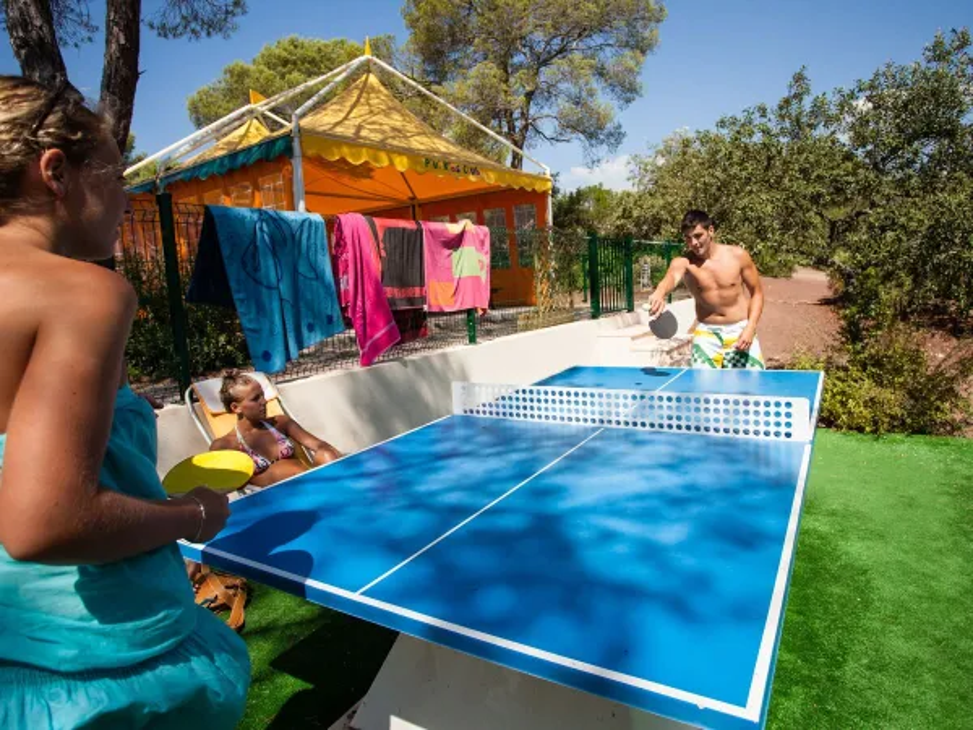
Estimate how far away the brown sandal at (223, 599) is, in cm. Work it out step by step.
Endpoints: (198, 565), (241, 631)
Actual size ≈ 40.6 cm
Size in the image = √((241 - 198)² + (631 - 565)²) = 79 px
Focal length ≈ 620 px
Distance from the camera = focal length · actual size / size in the image = 620 · 40.6 / 79 = 318.6 cm
